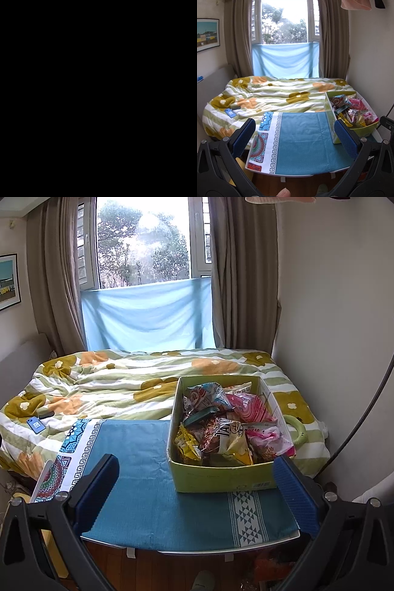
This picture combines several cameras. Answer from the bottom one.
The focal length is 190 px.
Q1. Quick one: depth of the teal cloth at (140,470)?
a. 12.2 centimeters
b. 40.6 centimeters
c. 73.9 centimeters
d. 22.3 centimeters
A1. b.

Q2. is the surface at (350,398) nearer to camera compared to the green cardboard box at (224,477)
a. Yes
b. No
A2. b.

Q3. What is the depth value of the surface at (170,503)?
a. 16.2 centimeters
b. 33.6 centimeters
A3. b.

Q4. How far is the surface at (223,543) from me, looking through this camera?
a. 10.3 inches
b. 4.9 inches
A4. a.

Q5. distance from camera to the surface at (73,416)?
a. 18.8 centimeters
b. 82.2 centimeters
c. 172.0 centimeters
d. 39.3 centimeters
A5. b.

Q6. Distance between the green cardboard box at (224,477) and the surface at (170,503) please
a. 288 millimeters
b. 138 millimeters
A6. b.

